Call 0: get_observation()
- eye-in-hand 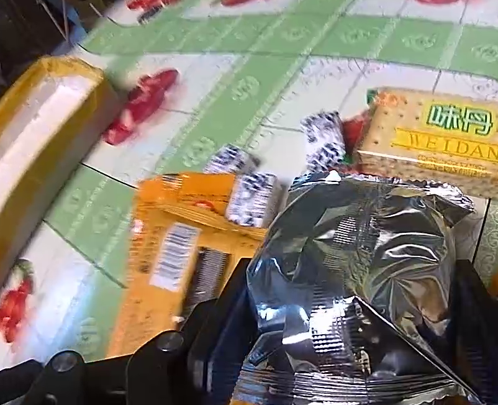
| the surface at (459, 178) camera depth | 14.9 cm. |
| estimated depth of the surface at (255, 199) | 18.8 cm. |
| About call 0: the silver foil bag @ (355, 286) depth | 8.8 cm. |
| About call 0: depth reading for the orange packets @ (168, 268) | 16.2 cm. |
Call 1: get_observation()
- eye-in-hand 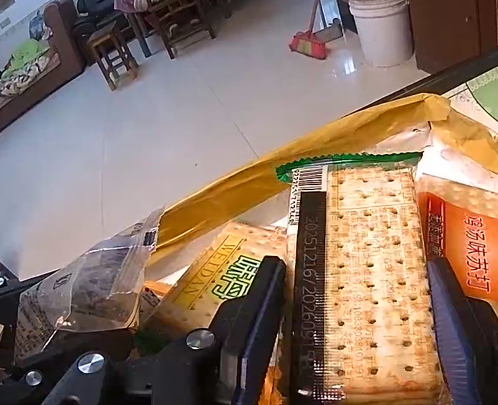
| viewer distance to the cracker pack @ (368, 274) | 10.9 cm. |
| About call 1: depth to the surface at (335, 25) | 216.2 cm. |
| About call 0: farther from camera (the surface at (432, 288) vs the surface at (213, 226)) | The surface at (213, 226). |
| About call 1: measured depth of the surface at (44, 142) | 291.3 cm. |
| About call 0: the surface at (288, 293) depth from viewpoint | 9.5 cm. |
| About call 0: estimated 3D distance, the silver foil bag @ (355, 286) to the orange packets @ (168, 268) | 9.6 cm. |
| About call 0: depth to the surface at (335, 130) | 18.9 cm. |
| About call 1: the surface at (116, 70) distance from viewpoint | 321.2 cm. |
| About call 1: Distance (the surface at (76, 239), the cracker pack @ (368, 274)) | 189.0 cm. |
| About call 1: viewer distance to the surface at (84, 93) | 334.7 cm. |
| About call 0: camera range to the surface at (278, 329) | 9.4 cm. |
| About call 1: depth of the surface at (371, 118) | 21.9 cm. |
